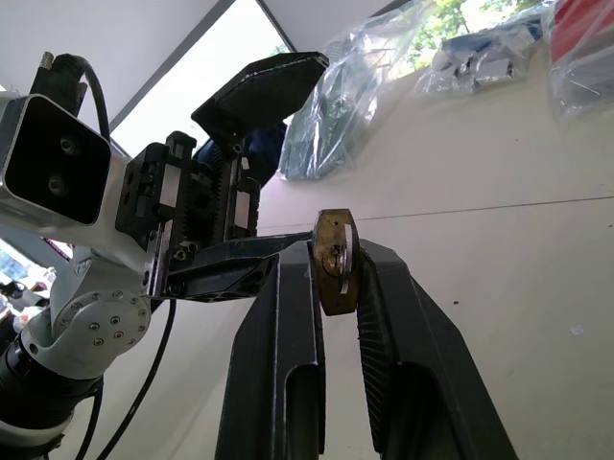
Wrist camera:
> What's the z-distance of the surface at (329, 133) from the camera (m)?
0.540 m.
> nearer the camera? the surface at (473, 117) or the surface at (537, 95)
The surface at (537, 95).
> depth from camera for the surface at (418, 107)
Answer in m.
0.491 m.
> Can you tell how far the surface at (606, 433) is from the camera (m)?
0.148 m.
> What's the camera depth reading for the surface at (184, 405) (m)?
0.364 m.
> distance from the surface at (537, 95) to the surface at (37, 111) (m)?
0.383 m.
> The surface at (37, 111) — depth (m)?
0.137 m.
